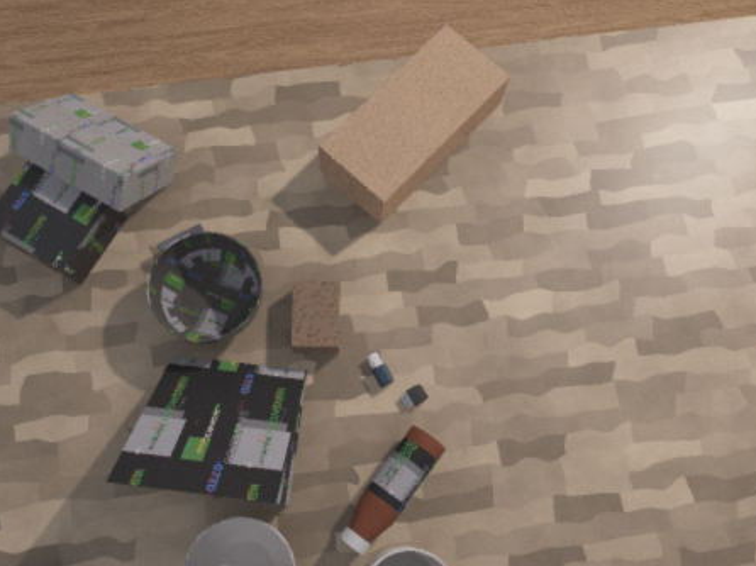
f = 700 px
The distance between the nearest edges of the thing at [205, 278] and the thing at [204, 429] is 0.9 inches.
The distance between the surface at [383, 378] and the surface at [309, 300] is 4.6 inches.
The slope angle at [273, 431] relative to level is 44 deg.
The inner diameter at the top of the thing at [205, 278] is 4.6 inches.
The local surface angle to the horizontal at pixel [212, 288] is 0 deg.
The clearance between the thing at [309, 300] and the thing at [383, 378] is 1.2 inches.
